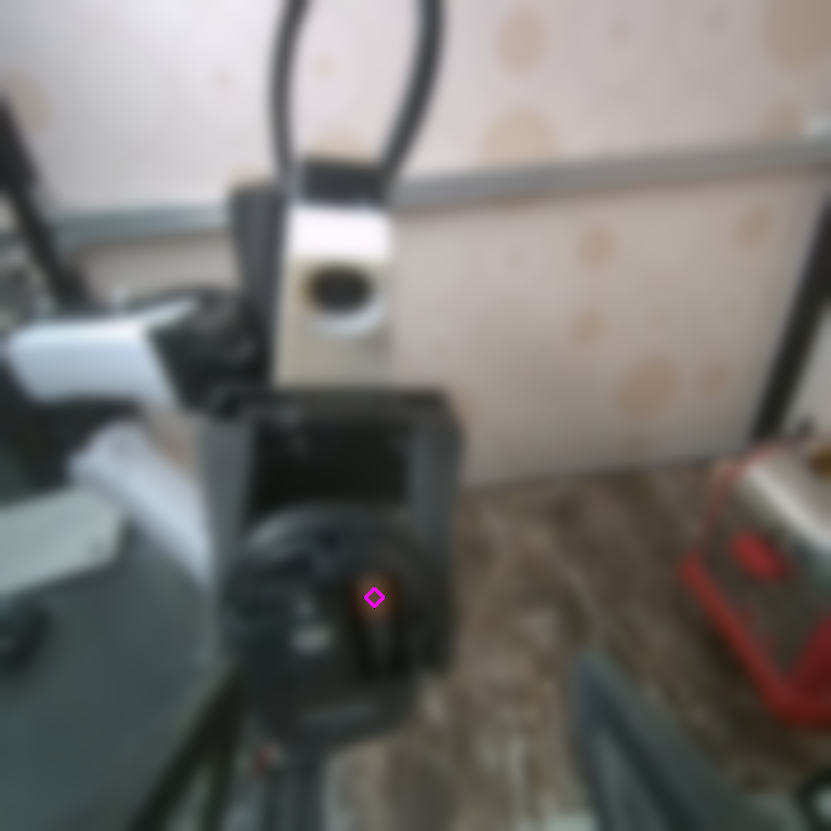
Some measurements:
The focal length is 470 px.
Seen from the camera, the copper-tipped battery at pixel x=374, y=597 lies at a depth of 12.6 cm.
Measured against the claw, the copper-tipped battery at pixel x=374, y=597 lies left.
